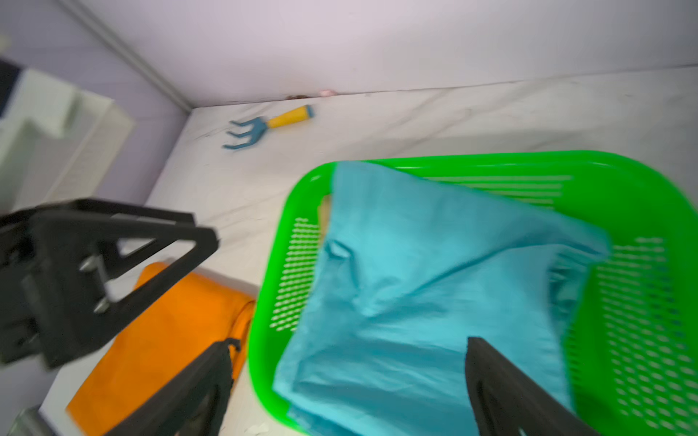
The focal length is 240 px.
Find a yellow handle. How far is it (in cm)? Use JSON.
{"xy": [301, 114], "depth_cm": 50.1}
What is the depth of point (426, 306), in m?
0.246
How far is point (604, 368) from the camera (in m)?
0.225
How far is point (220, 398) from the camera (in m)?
0.089
